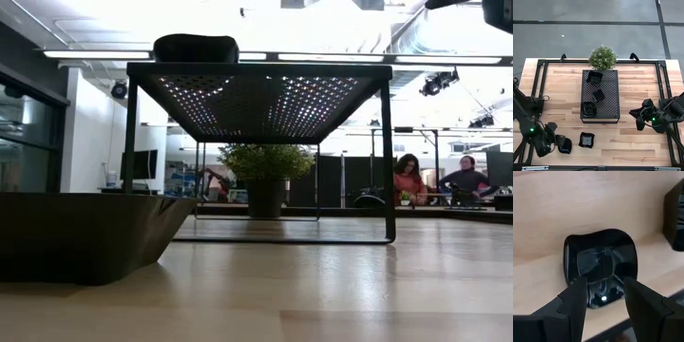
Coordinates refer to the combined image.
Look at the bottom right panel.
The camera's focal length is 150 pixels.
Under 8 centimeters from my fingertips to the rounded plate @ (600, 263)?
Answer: Yes.
